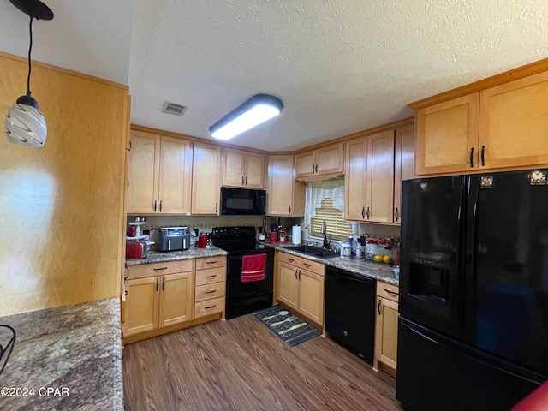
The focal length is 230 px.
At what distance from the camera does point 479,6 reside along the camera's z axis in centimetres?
93

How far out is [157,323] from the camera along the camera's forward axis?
251 cm

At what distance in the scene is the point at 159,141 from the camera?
277 cm

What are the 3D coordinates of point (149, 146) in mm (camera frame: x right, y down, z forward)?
(-1477, -695, 2713)

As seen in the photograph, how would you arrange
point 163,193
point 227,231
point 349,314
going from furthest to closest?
point 227,231 → point 163,193 → point 349,314

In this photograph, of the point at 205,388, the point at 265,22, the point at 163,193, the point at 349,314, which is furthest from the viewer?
the point at 163,193

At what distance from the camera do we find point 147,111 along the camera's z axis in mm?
2164

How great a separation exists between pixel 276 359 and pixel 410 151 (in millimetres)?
2373

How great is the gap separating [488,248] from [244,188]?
9.04 feet

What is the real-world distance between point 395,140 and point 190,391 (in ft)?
9.42

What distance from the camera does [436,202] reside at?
152 cm

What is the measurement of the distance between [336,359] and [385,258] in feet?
3.76

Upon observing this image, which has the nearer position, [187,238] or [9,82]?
[9,82]

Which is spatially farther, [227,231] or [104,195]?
[227,231]

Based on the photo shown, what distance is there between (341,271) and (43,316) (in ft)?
7.29

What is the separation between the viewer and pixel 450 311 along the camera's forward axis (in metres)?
1.42

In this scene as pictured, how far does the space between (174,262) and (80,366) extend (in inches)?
72.9

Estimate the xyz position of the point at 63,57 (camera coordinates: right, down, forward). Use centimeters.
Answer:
(-108, -76, 118)

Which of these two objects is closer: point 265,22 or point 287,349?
point 265,22

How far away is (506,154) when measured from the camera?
4.56 ft

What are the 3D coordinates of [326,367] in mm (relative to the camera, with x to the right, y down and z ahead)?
(492, 1516, 2139)

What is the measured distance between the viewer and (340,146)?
2.84 m

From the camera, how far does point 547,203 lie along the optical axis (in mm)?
1133
